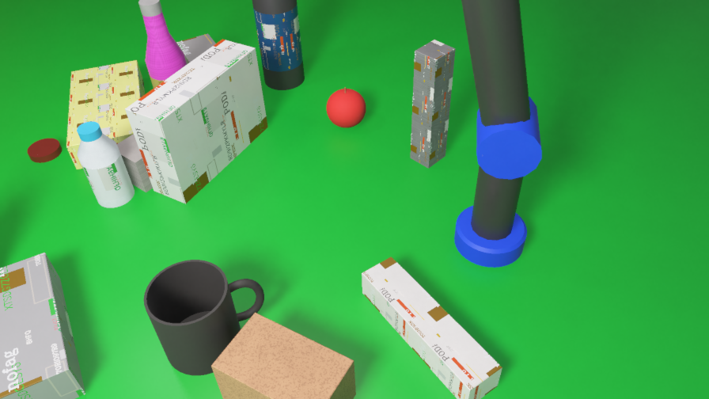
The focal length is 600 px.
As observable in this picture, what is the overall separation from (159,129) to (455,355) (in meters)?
0.481

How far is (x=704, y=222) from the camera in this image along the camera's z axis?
2.751 ft

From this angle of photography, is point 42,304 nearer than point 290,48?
Yes

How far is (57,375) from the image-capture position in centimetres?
63.8

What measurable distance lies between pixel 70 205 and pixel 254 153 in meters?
0.287

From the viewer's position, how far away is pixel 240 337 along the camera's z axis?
64.2 cm

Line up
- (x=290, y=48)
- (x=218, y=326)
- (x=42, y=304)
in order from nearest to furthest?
(x=218, y=326), (x=42, y=304), (x=290, y=48)

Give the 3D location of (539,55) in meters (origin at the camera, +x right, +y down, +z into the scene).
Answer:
(0.361, -0.281, 1.175)

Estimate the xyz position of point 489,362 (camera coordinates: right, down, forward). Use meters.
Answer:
(0.145, 0.175, 0.644)

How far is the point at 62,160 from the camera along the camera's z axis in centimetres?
98.5

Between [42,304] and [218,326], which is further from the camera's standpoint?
[42,304]

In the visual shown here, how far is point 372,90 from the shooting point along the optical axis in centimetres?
110.5

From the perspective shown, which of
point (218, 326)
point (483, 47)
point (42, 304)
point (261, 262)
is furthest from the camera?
point (261, 262)

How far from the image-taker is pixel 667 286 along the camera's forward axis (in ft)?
2.495

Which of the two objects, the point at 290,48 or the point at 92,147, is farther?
the point at 290,48

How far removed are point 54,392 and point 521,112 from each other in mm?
589

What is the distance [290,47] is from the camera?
1.062 meters

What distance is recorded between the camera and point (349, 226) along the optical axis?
2.807 feet

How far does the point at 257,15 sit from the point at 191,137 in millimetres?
287

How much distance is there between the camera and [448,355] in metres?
0.652

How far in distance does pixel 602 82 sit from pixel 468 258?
52.0cm

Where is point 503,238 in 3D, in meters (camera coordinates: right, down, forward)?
(0.194, 0.051, 0.782)

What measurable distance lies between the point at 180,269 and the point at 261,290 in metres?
0.096
